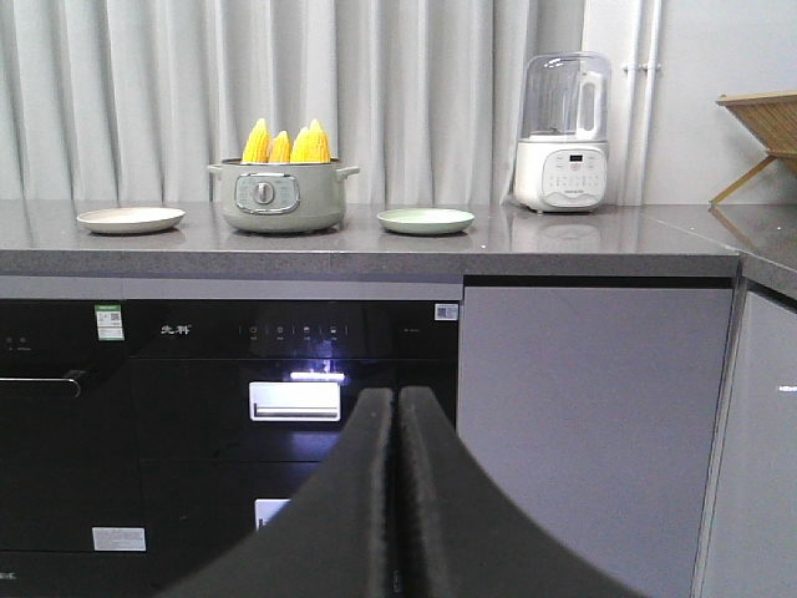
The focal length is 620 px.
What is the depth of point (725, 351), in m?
1.07
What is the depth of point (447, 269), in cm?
103.4
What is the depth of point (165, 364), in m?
1.10
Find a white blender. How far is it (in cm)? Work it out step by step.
Pixel: (563, 146)
Endpoints: (559, 210), (564, 53)
Size in the image = √((564 − 559)² + (210 − 53)²) = 157 px
Real size ≈ 35.8 cm
Distance = focal length × real size / size in the image = 620 × 35.8 / 157 = 141.4 cm
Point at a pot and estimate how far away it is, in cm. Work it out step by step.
Pixel: (267, 198)
Endpoints: (222, 196), (344, 196)
Size in the image = 344 − 222 = 122 px
Real size ≈ 22.8 cm
Distance = focal length × real size / size in the image = 620 × 22.8 / 122 = 115.9 cm
